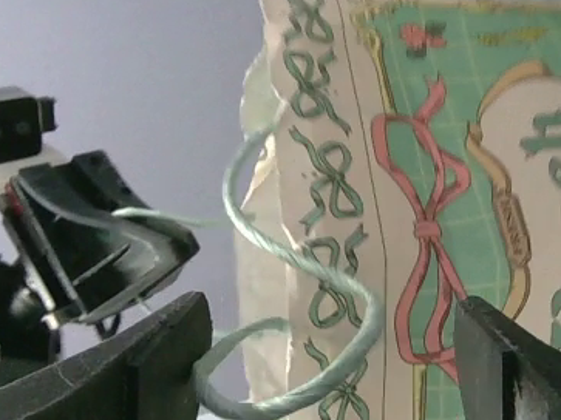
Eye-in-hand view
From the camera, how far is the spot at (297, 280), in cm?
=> 17.8 cm
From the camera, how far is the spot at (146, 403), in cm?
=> 10.6 cm
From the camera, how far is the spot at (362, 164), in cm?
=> 18.7 cm
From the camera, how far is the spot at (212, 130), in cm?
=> 84.0 cm
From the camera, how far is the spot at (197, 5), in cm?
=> 78.0 cm
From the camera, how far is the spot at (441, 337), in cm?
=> 17.8 cm
